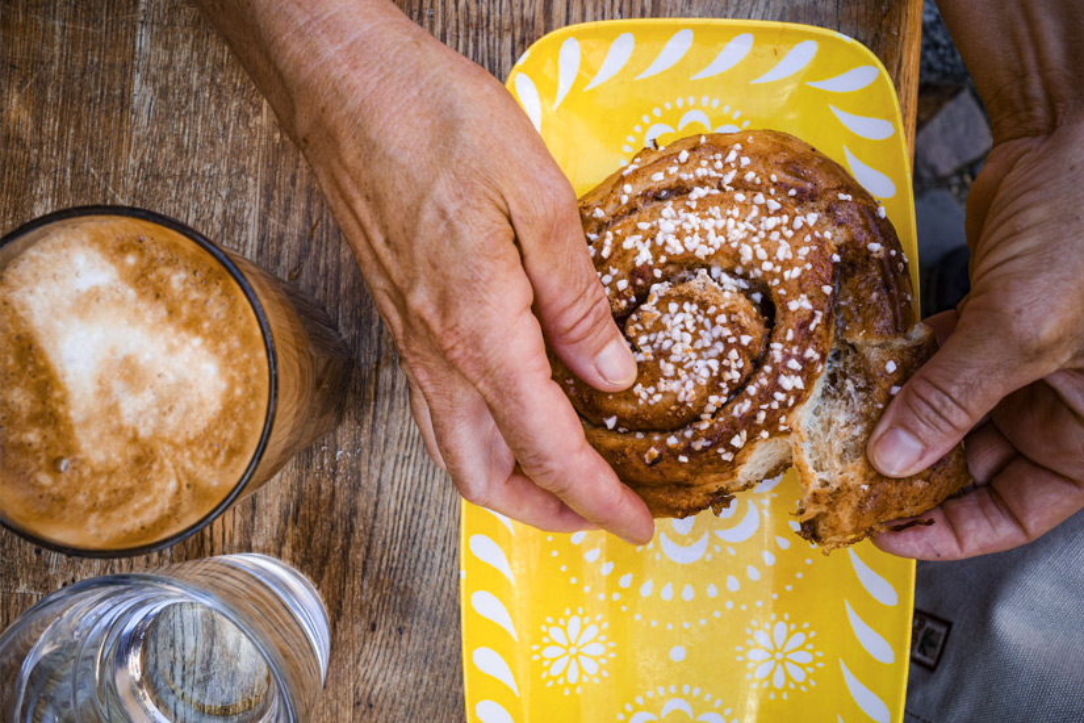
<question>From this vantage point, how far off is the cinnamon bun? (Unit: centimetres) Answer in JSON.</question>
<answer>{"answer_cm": 26.6}</answer>
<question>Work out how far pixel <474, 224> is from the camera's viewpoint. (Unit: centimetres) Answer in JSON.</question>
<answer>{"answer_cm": 24.0}</answer>
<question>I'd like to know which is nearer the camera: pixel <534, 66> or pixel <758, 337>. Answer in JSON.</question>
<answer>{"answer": "pixel <758, 337>"}</answer>
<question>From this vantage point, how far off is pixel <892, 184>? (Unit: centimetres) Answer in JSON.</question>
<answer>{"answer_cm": 30.5}</answer>
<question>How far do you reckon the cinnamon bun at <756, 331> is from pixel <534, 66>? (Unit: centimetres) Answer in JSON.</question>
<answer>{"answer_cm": 12.2}</answer>
